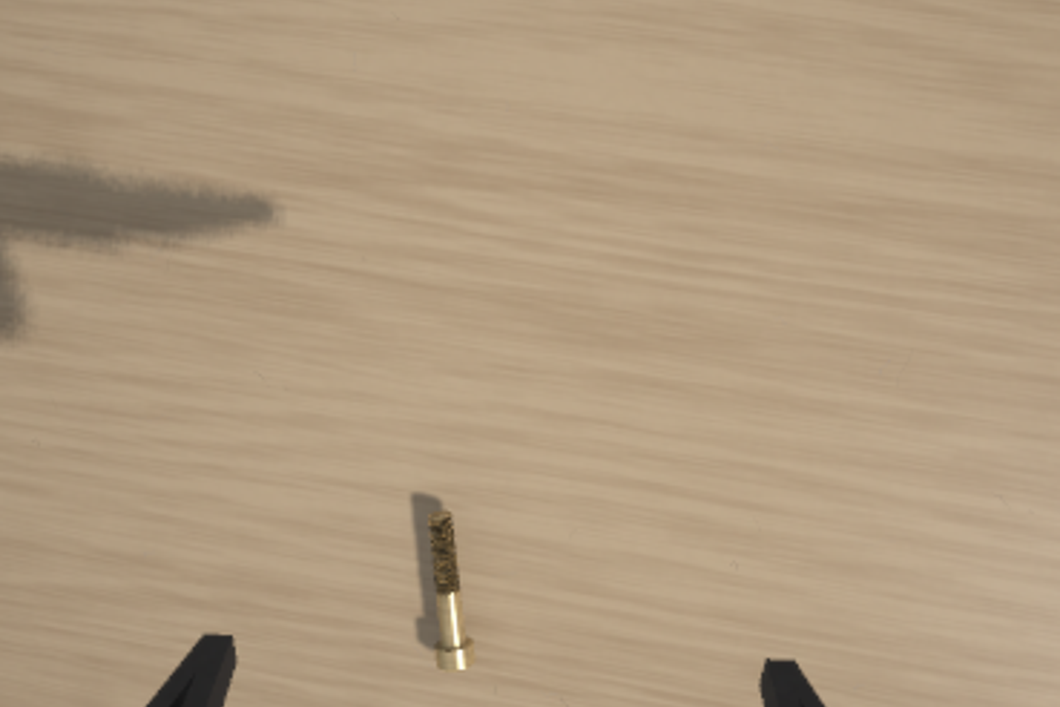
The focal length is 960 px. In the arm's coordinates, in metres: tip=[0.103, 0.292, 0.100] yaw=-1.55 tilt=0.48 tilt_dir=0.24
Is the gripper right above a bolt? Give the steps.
Bolt: at (449, 599)
Going straight down, the gripper lands at: (563, 459)
Gap right in the image ≈ -0.025 m
Gap up in the image ≈ -0.033 m
Image right, in the arm's axes = (cos(yaw), sin(yaw)) = (cos(-1.55), sin(-1.55)) = (0.021, -1.000)
Image up, in the arm's axes = (-sin(yaw), cos(yaw)) = (1.000, 0.021)
Move = gap right × image right + gap up × image up = -0.025 × (0.021, -1.000) + (-0.033) × (1.000, 0.021) = (-0.034, 0.024) m
New position = tip + move = (0.103, 0.292) + (-0.034, 0.024) = (0.069, 0.316) m
Length of the move = √((-0.034)² + 0.024²) = 0.042 m
Lined up (within 0.02 m)? 0.042 ≥ 0.02, so no
